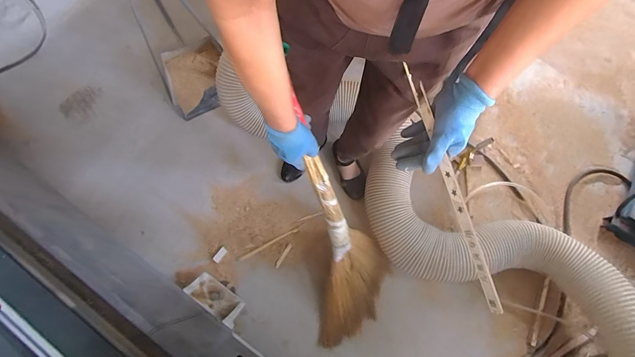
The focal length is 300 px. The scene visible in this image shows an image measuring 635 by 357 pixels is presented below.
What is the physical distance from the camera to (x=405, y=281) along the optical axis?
110.3 centimetres

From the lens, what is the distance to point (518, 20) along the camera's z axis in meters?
0.351

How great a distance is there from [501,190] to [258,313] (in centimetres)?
106.8

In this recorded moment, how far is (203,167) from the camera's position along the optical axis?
4.084ft

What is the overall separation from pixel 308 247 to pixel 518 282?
79.6cm

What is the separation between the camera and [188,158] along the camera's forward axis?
1258mm

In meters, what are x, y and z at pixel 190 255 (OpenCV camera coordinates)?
(-0.481, 0.291, 1.128)

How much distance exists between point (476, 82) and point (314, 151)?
30.6cm

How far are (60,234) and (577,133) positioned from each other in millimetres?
1940

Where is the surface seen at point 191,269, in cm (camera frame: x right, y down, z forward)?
(-47.6, 34.5, 112.4)

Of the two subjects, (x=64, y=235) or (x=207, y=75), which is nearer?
(x=64, y=235)

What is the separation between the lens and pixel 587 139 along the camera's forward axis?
1.349 m

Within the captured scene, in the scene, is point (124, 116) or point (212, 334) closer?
point (212, 334)

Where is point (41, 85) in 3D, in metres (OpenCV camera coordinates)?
(-1.241, -0.420, 1.339)

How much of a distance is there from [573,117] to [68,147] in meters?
2.236

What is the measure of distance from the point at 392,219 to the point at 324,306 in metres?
0.390

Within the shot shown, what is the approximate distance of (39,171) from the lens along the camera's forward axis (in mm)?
1182

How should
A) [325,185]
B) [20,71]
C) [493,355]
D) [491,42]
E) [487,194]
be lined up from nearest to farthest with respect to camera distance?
[491,42] < [325,185] < [493,355] < [487,194] < [20,71]

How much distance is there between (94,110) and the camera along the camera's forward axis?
132.9 cm

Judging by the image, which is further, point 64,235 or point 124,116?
point 124,116

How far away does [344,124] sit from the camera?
46.94 inches

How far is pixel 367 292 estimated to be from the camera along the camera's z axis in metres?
1.077

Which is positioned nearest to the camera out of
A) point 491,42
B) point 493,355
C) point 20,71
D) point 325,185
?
point 491,42
